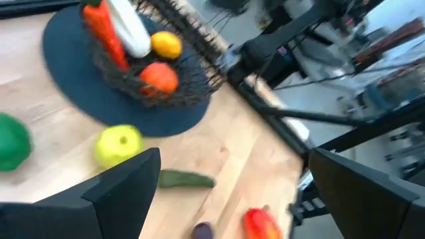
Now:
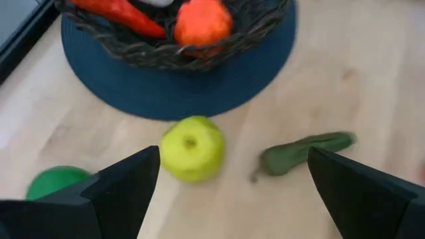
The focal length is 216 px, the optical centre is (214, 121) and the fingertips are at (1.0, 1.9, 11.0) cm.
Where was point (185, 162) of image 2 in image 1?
[116, 150]
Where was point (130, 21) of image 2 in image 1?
[115, 53]
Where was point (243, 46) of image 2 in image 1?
[178, 102]
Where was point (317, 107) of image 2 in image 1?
[201, 159]
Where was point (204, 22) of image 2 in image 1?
[163, 78]
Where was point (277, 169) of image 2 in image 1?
[166, 182]
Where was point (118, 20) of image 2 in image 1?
[108, 49]
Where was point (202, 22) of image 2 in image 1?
[162, 77]
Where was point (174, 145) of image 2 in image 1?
[112, 137]
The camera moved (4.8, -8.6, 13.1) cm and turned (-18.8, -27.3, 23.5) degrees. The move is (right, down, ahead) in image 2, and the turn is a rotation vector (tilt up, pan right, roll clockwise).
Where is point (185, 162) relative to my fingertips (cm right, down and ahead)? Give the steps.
In image 1: (116, 150)
Lens distortion: small
With the camera's turn undone = (116, 150) rotated by (18.8, 27.3, -23.5) degrees = (227, 93)
Disparity in y = 93 - 162 = -69 px
Pixels from centre = 93 - 121 = -28 px
Depth = (focal length · move down - pixels from centre · move ahead) / disparity = (216 · (-8.6) - (-28) · 13.1) / (-69) = (-1857.6 - (-366.8)) / (-69) = -1490.8 / (-69) = 21.6 cm
Right of the camera = (x - centre x) · depth / focal length = (185 - 214) · 21.6 / 216 = -2.9 cm
Down from the camera = (y - centre y) · depth / focal length = (162 - 121) · 21.6 / 216 = 4.1 cm
Offset = (right, down, depth) - fingertips = (-2.9, 4.1, 21.6) - (1.0, 1.9, 11.0) = (-3.9, 2.2, 10.6) cm
Between the fingers? no
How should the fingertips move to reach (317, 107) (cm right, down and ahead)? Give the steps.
In image 1: (201, 159)
Lens distortion: small
With the camera's turn undone = (201, 159) rotated by (18.8, 27.3, -23.5) degrees = (310, 68)
Disparity in y = 68 - 107 = -39 px
Pixels from centre = 68 - 121 = -53 px
Depth = (focal length · move down - pixels from centre · move ahead) / disparity = (216 · (-8.6) - (-53) · 13.1) / (-39) = (-1857.6 - (-694.3)) / (-39) = -1163.3 / (-39) = 29.8 cm
Right of the camera ≈ 14.4 cm
Down from the camera ≈ -1.9 cm
Offset = (right, down, depth) - fingertips = (14.4, -1.9, 29.8) - (1.0, 1.9, 11.0) = (13.4, -3.8, 18.8) cm
Between the fingers? no
